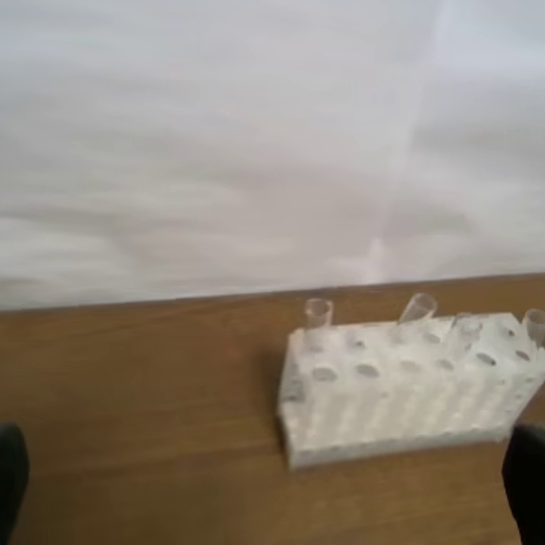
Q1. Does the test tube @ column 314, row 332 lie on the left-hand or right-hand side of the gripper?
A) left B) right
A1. B)

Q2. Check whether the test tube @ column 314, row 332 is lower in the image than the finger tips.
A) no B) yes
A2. A)

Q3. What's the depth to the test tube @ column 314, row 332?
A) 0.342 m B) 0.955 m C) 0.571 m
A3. A)

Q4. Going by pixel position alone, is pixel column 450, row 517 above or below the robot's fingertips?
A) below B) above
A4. A)

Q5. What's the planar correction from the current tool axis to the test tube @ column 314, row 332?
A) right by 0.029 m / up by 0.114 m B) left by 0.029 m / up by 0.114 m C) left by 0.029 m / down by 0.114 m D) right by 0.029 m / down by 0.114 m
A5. D)

